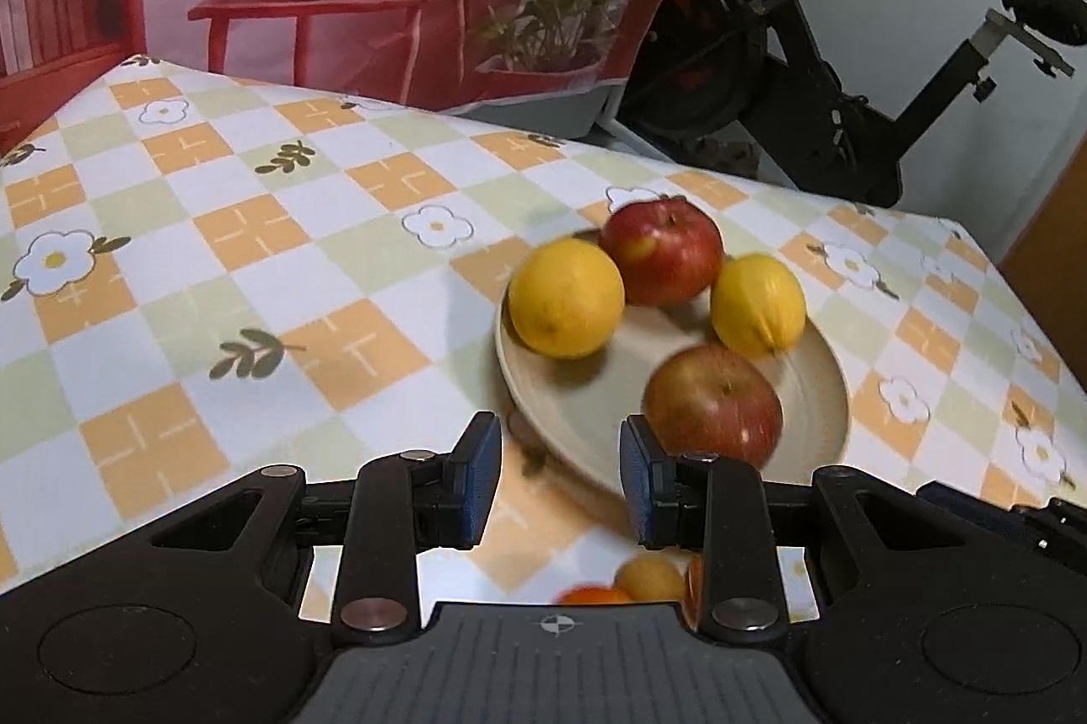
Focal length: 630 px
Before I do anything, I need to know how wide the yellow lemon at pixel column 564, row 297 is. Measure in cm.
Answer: Maybe 5.8 centimeters.
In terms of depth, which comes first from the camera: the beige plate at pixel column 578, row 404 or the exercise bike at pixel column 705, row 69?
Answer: The beige plate is closer.
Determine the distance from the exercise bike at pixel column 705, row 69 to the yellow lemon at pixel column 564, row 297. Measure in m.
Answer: Roughly 1.196 meters.
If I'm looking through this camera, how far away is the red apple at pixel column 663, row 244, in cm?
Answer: 33.0 centimeters from the camera.
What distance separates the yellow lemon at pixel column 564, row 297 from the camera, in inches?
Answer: 11.5 inches from the camera.
